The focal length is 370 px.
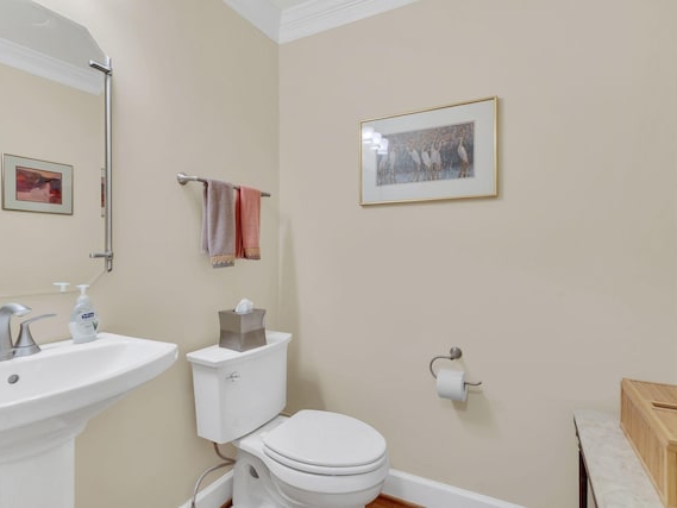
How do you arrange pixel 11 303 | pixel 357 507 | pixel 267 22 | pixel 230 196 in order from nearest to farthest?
pixel 11 303 < pixel 357 507 < pixel 230 196 < pixel 267 22

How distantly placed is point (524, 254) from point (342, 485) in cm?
113

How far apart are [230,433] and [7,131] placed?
1.26m

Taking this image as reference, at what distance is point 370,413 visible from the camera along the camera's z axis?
1.85 m

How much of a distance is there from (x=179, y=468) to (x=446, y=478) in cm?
118

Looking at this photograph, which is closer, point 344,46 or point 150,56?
point 150,56

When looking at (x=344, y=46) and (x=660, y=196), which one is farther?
(x=344, y=46)

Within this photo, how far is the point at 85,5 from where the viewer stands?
3.97ft

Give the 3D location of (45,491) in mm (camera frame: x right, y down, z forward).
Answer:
(-722, 587, 898)

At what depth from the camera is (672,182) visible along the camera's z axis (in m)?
1.32

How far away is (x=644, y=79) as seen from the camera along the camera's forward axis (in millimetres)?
1356

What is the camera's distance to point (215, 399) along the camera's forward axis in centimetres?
145

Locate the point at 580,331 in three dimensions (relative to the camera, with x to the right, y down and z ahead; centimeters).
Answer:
(95, 31, 145)

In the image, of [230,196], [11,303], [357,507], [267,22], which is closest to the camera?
[11,303]

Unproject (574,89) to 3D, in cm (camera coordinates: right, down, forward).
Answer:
(93, -65, 145)

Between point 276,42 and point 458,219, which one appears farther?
point 276,42

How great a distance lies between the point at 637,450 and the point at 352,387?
3.78ft

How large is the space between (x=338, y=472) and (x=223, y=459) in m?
0.80

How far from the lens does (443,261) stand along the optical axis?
169 cm

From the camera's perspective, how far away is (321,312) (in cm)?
199

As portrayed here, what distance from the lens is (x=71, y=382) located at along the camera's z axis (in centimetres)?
103

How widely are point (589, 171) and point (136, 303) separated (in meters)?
1.81

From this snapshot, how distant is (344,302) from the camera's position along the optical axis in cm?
192
